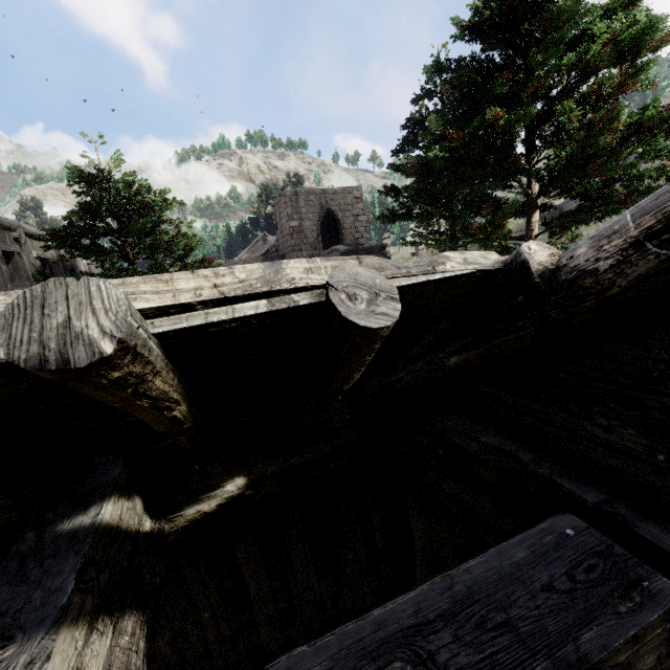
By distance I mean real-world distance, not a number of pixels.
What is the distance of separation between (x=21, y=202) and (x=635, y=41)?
70.7 metres

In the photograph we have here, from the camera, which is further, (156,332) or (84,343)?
(156,332)

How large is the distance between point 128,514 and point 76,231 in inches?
440

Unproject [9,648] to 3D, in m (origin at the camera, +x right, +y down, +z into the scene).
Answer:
(-1.14, 1.10, 1.18)

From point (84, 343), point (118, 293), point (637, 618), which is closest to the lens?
point (84, 343)

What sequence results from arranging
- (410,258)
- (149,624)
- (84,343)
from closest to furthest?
1. (84,343)
2. (149,624)
3. (410,258)

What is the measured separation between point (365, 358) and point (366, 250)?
22139mm

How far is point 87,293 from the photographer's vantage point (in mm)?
861

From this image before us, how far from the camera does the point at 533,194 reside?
748cm

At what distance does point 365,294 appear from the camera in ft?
4.00

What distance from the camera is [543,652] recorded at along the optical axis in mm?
937

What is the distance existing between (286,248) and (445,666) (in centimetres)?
2589

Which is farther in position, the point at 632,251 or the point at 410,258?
the point at 410,258

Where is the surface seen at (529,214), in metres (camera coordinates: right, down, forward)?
(4.40, -2.74, 7.59)

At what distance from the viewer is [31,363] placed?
728 mm

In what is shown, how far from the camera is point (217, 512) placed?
3023mm

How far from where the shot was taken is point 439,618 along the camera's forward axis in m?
1.05

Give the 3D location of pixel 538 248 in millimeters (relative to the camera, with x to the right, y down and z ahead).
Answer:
(911, -386, 1499)

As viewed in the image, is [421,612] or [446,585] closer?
[421,612]

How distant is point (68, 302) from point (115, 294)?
0.10 metres

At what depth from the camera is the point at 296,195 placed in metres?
23.2

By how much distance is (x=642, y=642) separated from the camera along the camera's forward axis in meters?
0.99

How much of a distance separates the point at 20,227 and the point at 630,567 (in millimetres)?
15119
